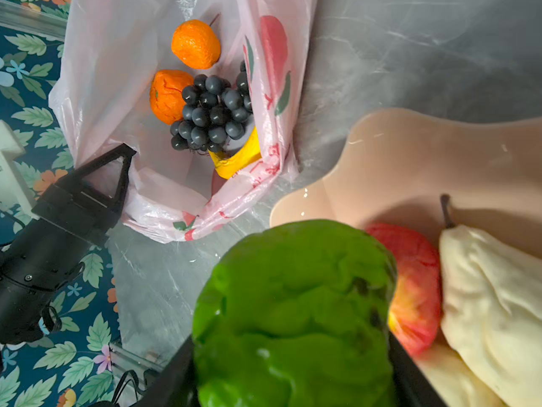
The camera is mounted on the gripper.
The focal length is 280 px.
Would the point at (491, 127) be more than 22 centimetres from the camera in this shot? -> No.
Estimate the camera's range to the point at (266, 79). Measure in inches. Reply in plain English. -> In this image, the depth of the point at (266, 79) is roughly 8.2 inches.
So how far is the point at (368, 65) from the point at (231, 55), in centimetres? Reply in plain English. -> The point at (368, 65) and the point at (231, 55) are 17.9 centimetres apart.
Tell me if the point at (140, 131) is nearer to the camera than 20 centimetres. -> No.
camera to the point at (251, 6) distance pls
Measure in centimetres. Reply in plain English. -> The estimated depth of the point at (251, 6) from the camera is 20.1 centimetres.
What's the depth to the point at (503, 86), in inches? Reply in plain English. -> The estimated depth of the point at (503, 86) from the camera is 6.3 inches.
